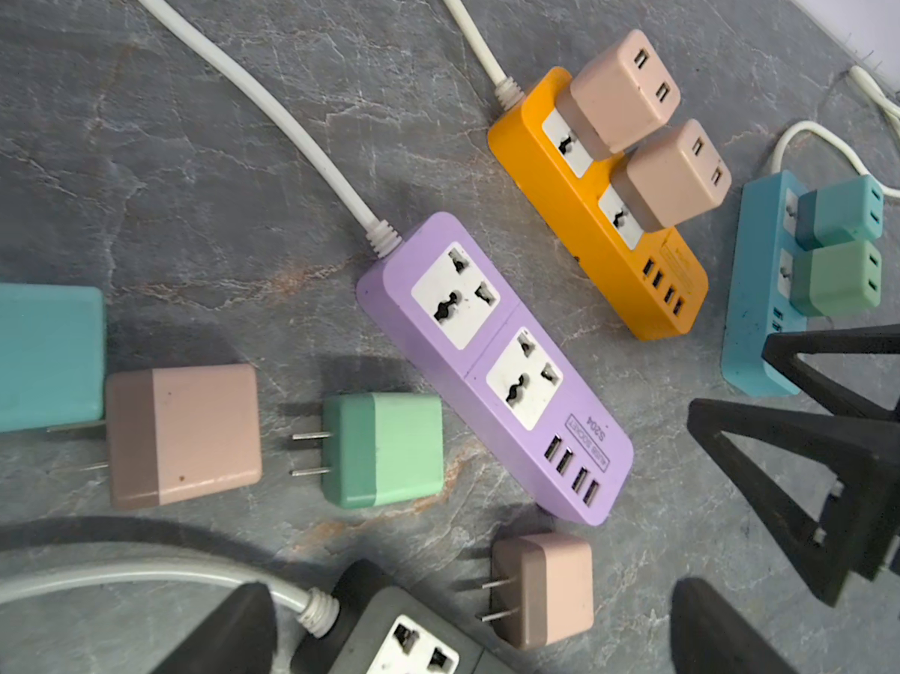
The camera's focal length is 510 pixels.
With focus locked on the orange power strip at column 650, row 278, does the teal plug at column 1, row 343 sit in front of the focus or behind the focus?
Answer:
in front of the focus
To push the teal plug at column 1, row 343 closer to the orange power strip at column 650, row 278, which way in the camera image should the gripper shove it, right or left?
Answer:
right
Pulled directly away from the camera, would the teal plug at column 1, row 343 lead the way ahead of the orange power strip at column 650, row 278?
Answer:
no
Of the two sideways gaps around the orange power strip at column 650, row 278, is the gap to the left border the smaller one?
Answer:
no
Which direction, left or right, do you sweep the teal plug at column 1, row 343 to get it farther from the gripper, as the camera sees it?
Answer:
left
